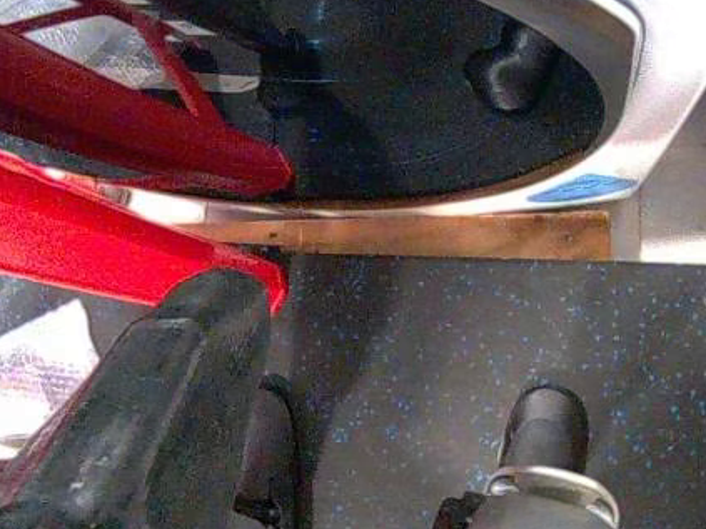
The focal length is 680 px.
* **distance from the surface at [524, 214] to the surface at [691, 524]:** 12.5 inches
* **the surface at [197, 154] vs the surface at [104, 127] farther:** the surface at [197, 154]
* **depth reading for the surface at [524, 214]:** 26.8 inches
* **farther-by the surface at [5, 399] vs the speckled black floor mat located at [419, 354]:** 4.2 inches
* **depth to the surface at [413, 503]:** 24.4 inches
